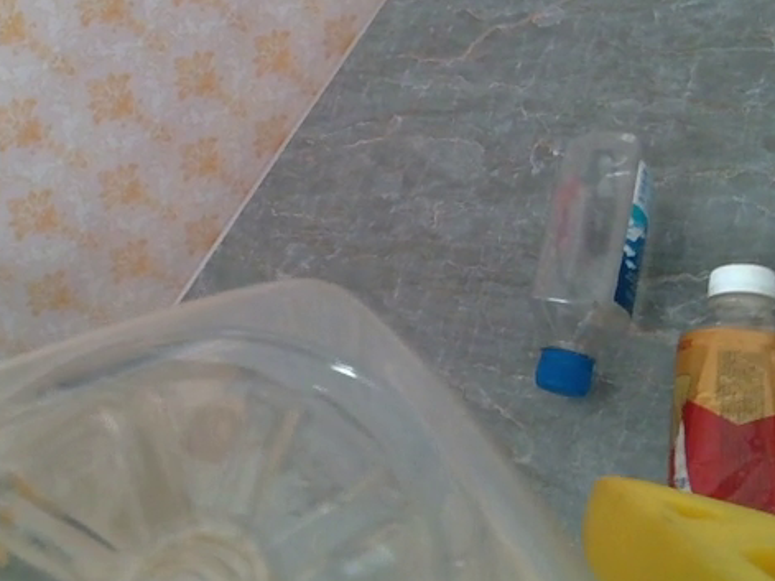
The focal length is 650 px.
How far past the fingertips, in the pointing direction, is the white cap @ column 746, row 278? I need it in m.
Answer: 0.223 m
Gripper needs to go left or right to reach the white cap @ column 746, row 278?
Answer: right
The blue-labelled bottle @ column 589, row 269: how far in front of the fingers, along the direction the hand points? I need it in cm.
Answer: 27.0 cm
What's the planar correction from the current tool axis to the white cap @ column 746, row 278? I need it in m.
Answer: right by 0.230 m and down by 0.078 m
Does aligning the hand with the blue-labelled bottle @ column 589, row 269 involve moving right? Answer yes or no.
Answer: yes
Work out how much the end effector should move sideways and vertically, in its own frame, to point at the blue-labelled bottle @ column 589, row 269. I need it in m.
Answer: right by 0.171 m and down by 0.095 m
